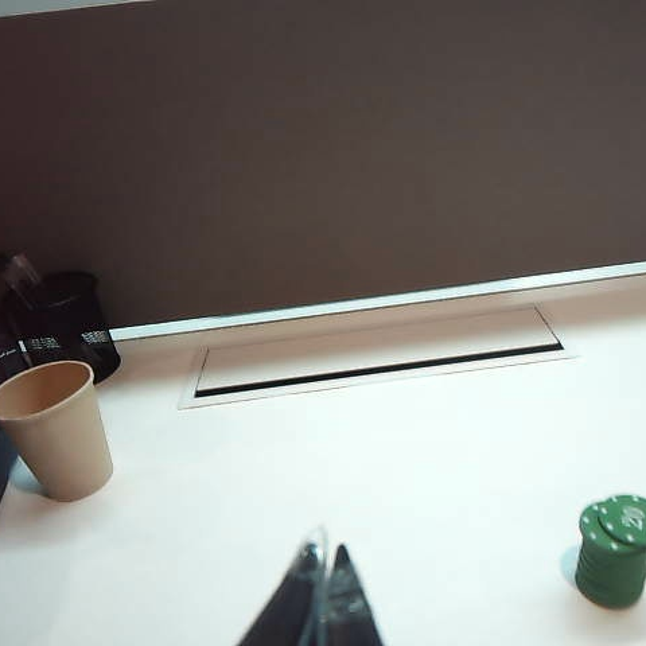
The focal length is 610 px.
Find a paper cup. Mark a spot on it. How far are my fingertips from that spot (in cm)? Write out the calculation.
Where the fingertips would meet: pixel (323, 569), depth ≈ 9.5 cm
Paper cup: pixel (53, 428), depth ≈ 45.2 cm
Forward = object depth − fingertip depth = 45.2 − 9.5 = 35.7 cm
Right of the fingertips ≈ -23.3 cm
Down from the fingertips ≈ 3.9 cm
Distance = √(forward² + right² + down²) = √(35.7² + (-23.3)² + 3.9²) = 42.8 cm
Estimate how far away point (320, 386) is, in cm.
60.0
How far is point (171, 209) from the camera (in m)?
0.634
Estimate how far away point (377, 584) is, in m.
0.397
